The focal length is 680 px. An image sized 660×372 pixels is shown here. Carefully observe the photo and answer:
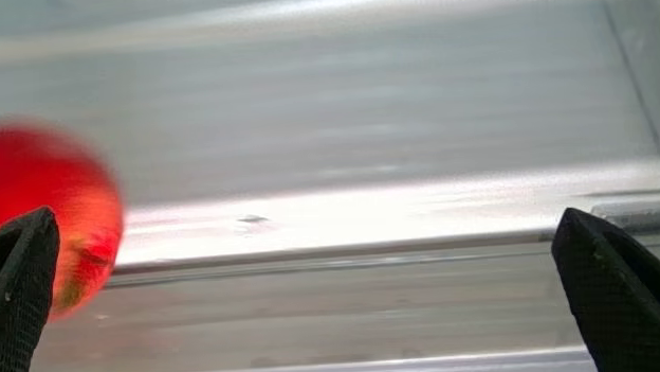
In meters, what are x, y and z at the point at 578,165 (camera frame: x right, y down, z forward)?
(0.111, -0.008, 0.324)

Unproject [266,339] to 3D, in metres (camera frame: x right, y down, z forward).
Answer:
(-0.031, 0.076, 0.330)

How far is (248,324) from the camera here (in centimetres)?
33.4

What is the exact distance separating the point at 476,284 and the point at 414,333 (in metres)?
0.040

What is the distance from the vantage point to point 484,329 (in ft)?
1.079

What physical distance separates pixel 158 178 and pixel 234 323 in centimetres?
8.1

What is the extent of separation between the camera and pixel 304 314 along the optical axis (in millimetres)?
337

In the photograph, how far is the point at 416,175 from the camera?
0.322m

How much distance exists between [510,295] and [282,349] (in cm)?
11.3

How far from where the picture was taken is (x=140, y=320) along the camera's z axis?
33.4 cm

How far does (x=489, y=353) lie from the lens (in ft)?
1.061

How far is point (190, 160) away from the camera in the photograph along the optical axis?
324 mm

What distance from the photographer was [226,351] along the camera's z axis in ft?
1.076

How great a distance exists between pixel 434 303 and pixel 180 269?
130mm
